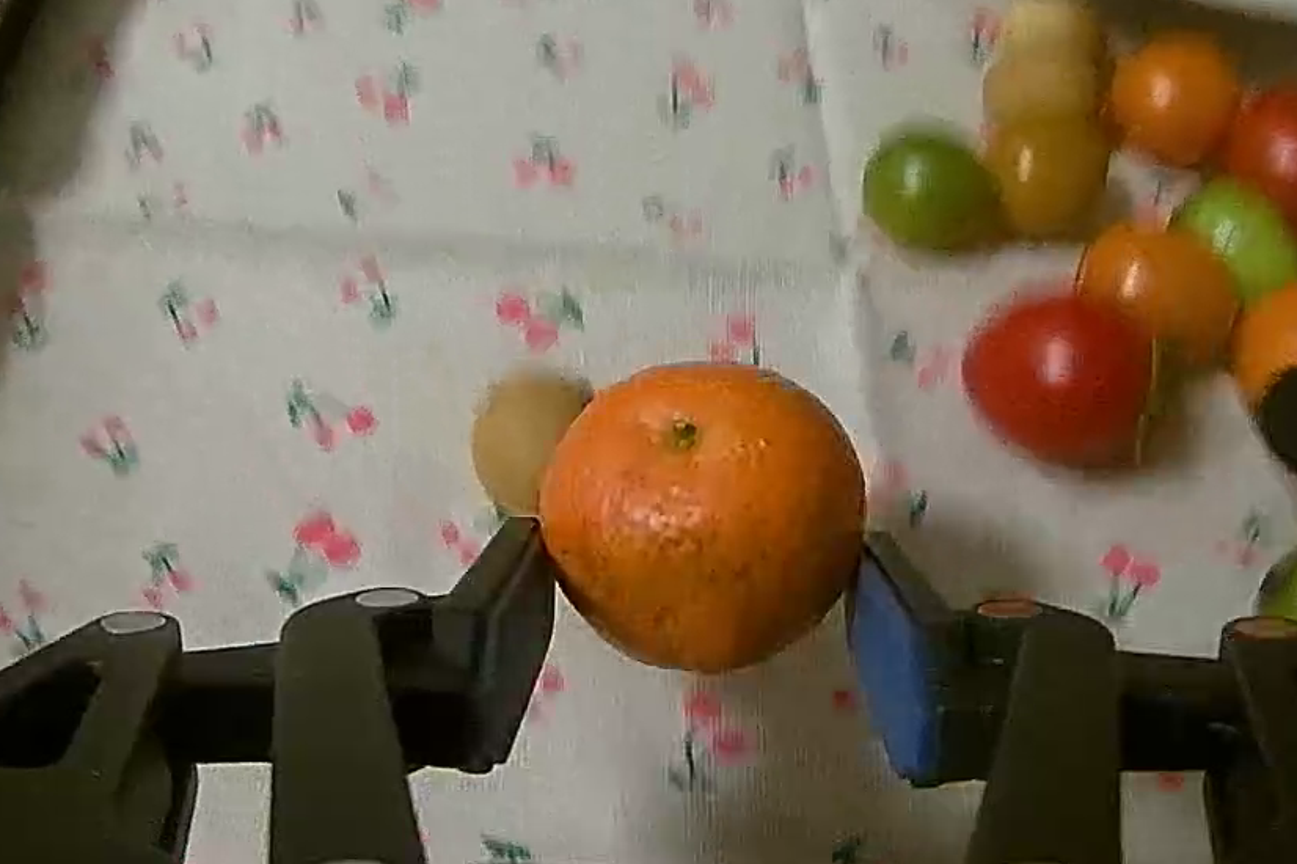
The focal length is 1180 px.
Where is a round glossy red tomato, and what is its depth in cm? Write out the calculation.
Position in the image: (1059, 374)
Edge pixels: (1034, 455), (1082, 299)
Apparent size = √((1082 - 1034)² + (455 - 299)²) = 163 px
Physical size ≈ 3.0 cm
Depth = focal length × physical size / apparent size = 1180 × 3.0 / 163 = 21.7 cm
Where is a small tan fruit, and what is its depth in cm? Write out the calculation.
Position in the image: (526, 410)
Edge pixels: (490, 497), (550, 371)
Apparent size = √((550 - 490)² + (497 - 371)²) = 140 px
Physical size ≈ 2.4 cm
Depth = focal length × physical size / apparent size = 1180 × 2.4 / 140 = 20.2 cm
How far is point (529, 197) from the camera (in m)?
0.252
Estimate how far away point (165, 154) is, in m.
0.249
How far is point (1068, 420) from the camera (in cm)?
20.4
